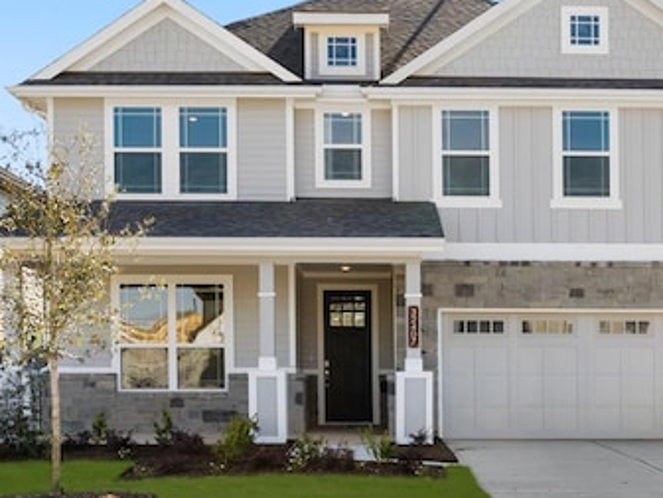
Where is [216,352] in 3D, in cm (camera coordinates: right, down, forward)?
(-188, 169, 1906)

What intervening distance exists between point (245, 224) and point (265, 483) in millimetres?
5113

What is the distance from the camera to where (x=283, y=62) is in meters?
20.8

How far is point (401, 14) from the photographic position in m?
22.5

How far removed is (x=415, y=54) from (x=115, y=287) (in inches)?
264

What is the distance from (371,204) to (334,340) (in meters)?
3.30

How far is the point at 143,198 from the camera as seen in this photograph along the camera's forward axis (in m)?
19.4

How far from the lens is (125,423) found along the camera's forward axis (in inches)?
745

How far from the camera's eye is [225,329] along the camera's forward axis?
19030mm

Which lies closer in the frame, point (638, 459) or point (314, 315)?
point (638, 459)

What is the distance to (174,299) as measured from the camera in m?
19.1

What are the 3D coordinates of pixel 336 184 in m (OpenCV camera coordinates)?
(0.09, -1.09, 19.59)

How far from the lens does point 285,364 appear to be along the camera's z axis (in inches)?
742

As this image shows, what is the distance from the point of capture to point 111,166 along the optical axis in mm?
19371

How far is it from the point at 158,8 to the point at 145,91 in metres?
1.61

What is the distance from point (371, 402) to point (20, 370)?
6.30m

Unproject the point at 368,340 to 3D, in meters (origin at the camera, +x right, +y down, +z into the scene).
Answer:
(0.68, 1.69, 21.27)

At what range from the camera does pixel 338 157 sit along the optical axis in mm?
19672

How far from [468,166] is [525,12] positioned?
114 inches

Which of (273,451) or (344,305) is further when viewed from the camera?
(344,305)
